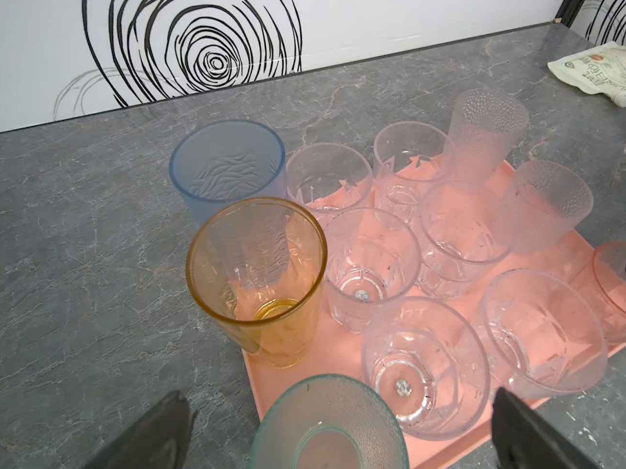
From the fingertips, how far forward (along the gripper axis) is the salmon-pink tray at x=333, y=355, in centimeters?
15.5 centimeters
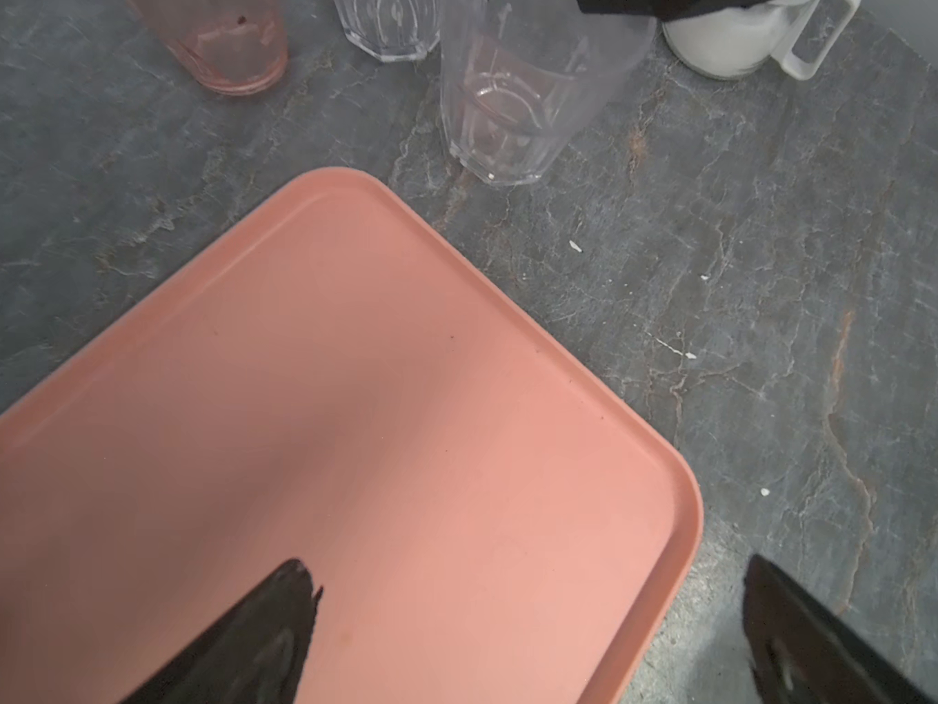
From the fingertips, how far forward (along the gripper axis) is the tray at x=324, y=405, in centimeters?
12.3 centimeters
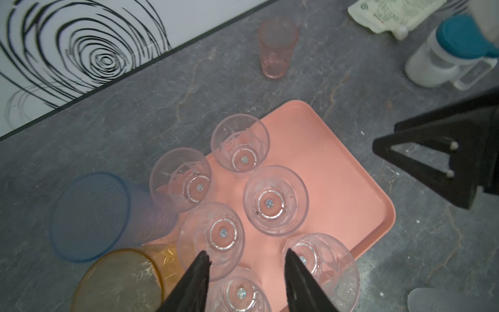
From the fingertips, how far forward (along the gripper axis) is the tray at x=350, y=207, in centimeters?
17.0 centimeters
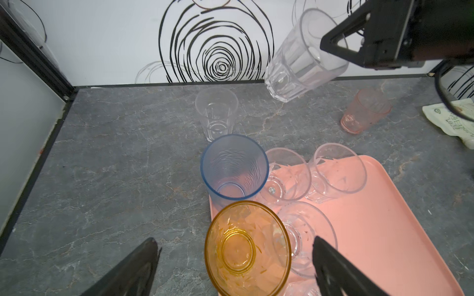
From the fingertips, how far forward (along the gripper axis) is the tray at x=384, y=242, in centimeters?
13.5 centimeters
